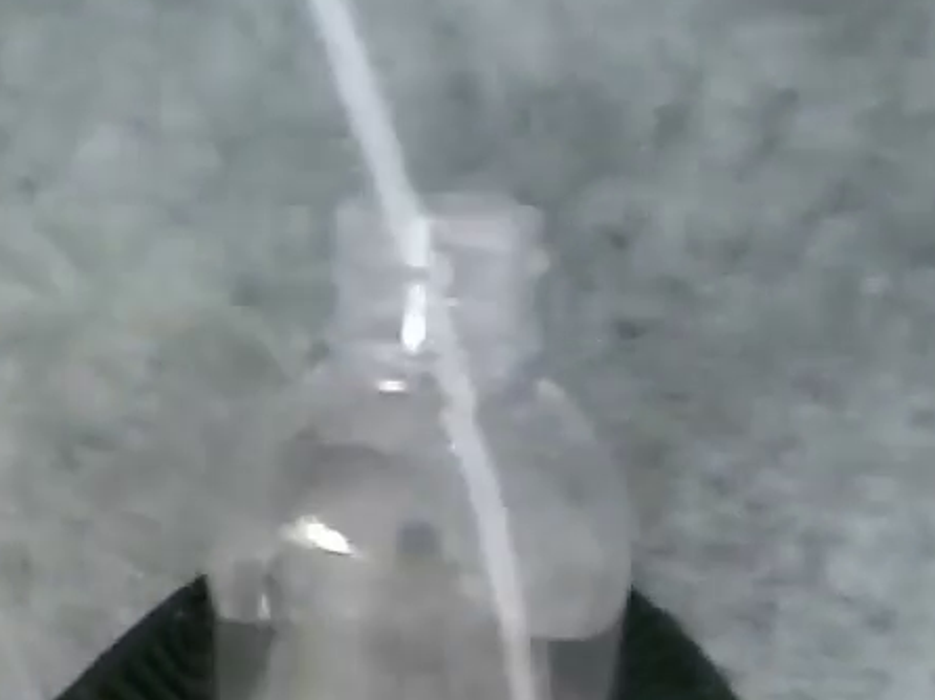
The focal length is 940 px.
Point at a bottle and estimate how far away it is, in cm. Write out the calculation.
Position in the image: (338, 696)
Opposite edges: (212, 570), (629, 570)
Apparent size = 629 - 212 = 417 px
Real size: about 5.2 cm
Distance = focal length * real size / apparent size = 940 * 5.2 / 417 = 11.7 cm
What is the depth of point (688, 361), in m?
0.11
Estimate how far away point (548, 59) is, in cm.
10.2
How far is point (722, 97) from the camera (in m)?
0.10
